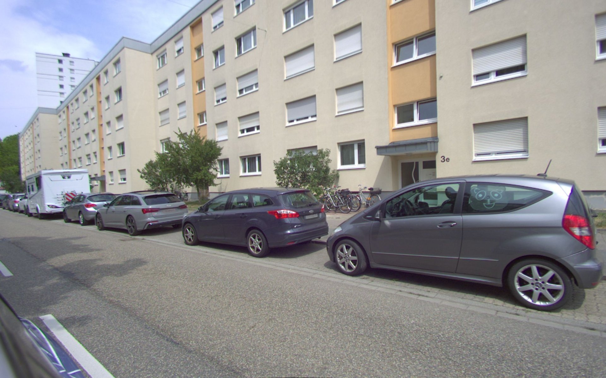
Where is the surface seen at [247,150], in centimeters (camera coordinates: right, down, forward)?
(-350, -254, 2180)

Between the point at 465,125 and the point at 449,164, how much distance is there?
1568mm

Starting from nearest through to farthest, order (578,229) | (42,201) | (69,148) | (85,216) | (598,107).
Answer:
(578,229) < (598,107) < (85,216) < (42,201) < (69,148)

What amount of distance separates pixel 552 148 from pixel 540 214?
8.90 meters

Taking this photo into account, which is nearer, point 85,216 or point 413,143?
point 413,143

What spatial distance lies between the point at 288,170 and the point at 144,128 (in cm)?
2271

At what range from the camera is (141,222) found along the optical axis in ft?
34.2

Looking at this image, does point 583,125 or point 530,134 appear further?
point 530,134

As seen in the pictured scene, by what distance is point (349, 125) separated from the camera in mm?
15772

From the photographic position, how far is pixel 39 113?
55366 millimetres

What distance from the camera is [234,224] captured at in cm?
713

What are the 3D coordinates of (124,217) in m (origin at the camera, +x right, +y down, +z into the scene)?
(-6.08, 1.02, 11.01)

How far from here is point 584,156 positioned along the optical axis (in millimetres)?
9799

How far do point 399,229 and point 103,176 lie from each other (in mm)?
42683

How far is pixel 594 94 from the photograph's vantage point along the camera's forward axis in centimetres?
959

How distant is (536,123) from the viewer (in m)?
10.6

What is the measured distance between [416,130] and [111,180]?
113 feet

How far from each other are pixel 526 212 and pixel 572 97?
913 cm

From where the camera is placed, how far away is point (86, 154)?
4299 centimetres

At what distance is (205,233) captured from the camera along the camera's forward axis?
7.87 meters

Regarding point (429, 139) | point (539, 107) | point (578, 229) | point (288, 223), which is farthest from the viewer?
point (429, 139)

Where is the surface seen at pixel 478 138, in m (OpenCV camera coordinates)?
(6.82, -1.82, 11.95)

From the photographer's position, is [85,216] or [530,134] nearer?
[530,134]
